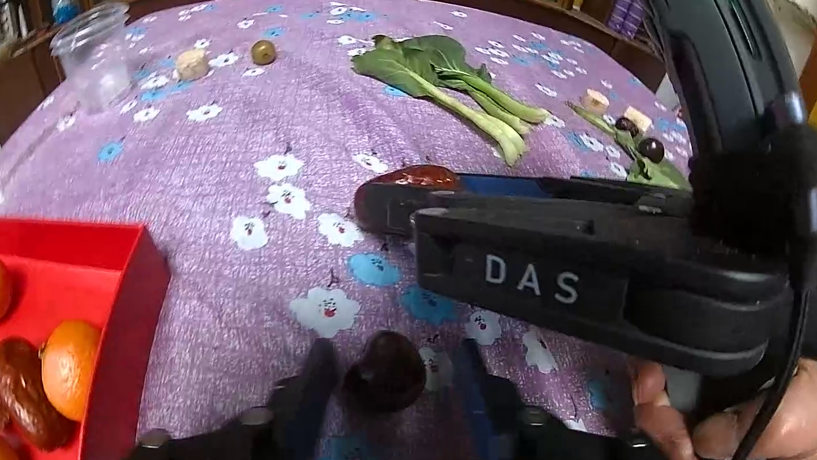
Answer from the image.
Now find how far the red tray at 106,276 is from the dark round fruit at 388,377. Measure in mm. Approximately 136 mm
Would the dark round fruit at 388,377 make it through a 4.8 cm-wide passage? Yes
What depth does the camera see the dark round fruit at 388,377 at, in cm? Approximately 10.6 cm
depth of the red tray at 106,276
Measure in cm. Approximately 12.4 cm
